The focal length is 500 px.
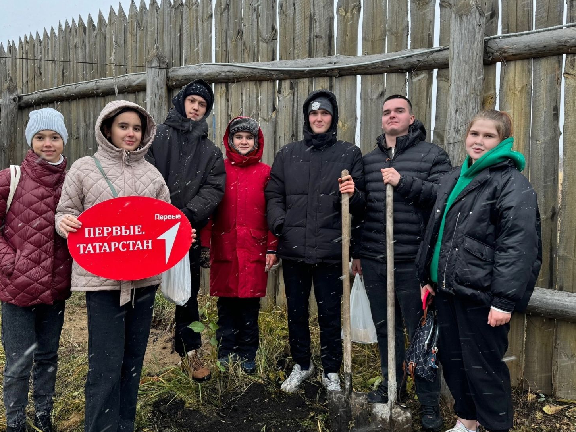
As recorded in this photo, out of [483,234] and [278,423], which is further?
[278,423]

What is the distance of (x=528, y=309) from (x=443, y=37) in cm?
201

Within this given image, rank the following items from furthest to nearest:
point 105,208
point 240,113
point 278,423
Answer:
point 240,113, point 278,423, point 105,208

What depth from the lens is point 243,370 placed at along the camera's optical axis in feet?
12.1

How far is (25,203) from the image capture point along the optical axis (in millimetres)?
2610

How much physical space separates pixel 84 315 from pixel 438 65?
4.24 m

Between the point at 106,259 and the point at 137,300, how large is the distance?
0.30 m

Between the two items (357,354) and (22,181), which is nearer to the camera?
(22,181)

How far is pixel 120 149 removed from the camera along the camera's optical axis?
2603 millimetres

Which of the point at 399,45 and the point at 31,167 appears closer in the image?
the point at 31,167

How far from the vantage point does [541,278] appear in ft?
11.3

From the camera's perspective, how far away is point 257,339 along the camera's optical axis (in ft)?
12.7

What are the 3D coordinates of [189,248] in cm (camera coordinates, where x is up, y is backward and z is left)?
(-18, -273, 54)

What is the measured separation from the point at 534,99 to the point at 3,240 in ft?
11.0

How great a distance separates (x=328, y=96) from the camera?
347 centimetres

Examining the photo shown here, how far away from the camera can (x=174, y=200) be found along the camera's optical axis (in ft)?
11.7

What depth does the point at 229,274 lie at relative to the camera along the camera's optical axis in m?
3.67

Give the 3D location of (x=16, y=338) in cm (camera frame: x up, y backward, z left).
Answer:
(-66, -269, 147)

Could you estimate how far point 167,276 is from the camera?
2.99 m

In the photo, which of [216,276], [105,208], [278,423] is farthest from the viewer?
[216,276]

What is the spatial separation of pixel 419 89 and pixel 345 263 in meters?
1.51

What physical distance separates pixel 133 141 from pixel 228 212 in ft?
3.89

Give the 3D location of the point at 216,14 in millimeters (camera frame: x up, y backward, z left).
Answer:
(2033, -4972, 722)
